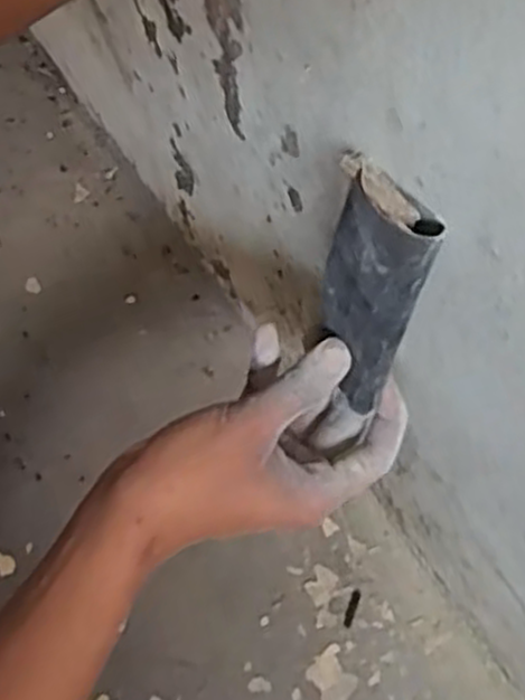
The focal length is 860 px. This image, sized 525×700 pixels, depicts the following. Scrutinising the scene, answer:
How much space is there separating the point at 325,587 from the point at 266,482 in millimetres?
269

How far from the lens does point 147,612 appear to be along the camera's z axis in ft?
2.12

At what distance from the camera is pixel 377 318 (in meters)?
0.37

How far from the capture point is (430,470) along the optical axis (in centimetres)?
52.3

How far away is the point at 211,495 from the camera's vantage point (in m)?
0.41

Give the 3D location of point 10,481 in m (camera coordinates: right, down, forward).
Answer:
(-0.188, 0.092, 0.690)

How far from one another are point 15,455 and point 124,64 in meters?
0.31

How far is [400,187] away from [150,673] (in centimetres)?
41.8

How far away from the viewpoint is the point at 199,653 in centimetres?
64.0

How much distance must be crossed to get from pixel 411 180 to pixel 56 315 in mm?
467

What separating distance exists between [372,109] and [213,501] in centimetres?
18.8

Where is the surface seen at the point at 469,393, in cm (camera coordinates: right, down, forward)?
(9.7, 1.8, 41.4)

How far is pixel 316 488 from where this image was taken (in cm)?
42.5

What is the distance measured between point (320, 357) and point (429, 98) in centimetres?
16.3

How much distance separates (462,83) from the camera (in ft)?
0.88

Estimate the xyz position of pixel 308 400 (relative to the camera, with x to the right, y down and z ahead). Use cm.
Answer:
(2.2, 2.2, 42.4)

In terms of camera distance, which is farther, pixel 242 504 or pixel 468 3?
pixel 242 504

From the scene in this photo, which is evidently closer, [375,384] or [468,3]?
[468,3]

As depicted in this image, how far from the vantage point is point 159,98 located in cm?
58.8

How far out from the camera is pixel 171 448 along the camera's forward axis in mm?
411
